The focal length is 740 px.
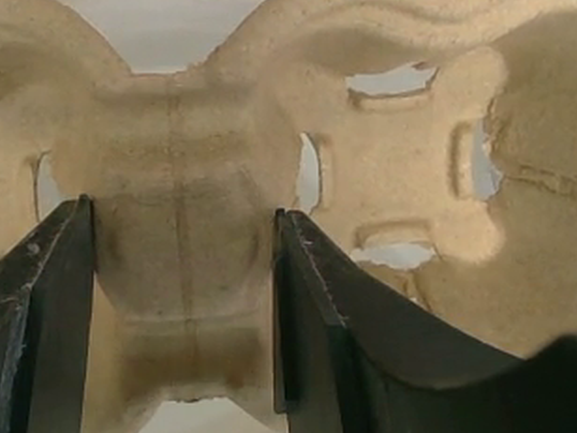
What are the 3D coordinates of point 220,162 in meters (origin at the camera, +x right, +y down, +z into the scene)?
(-0.013, -0.010, 0.140)

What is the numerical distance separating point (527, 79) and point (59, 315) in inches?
4.95

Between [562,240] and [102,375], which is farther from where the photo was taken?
[562,240]

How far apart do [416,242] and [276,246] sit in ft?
0.213

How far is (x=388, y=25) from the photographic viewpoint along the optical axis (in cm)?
13.7

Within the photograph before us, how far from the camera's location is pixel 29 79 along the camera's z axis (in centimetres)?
14.3

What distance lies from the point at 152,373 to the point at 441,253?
81 millimetres

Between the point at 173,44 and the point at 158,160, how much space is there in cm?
6.5

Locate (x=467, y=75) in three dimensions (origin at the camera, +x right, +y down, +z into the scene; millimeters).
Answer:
(43, -34, 180)

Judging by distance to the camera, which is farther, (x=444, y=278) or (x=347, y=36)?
(x=444, y=278)

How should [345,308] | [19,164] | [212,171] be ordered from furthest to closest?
[19,164] > [212,171] > [345,308]

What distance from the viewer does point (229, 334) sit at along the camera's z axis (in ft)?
0.515

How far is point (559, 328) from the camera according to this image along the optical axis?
177mm

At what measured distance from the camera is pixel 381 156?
0.610ft

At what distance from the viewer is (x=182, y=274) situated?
0.481ft

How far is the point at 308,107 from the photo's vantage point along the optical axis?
0.174m

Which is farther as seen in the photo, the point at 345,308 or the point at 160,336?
the point at 160,336

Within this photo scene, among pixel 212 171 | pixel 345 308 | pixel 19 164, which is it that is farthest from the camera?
pixel 19 164

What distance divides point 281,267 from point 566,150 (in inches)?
3.09

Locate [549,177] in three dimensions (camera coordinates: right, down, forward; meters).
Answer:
(0.059, -0.009, 0.175)

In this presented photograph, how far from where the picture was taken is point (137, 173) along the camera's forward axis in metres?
0.138

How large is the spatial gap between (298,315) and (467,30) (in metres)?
0.067

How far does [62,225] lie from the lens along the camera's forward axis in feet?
0.406
